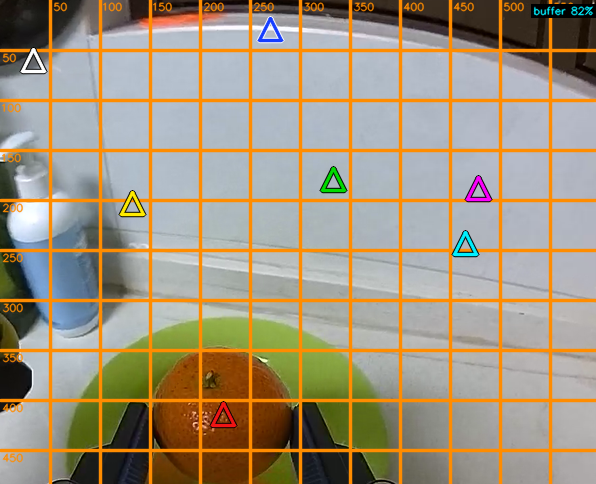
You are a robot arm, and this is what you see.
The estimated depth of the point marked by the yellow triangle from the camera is three hundred fifty-six millimetres.
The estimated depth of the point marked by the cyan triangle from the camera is three hundred forty millimetres.
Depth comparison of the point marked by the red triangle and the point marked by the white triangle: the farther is the point marked by the white triangle.
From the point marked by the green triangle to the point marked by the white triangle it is two hundred seventy-three millimetres.
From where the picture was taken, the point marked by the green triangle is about three hundred twenty-six millimetres away.
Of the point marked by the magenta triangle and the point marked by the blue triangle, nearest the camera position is the point marked by the blue triangle.
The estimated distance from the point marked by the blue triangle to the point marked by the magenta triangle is one hundred ninety-five millimetres.
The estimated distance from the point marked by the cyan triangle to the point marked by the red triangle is two hundred ninety-five millimetres.
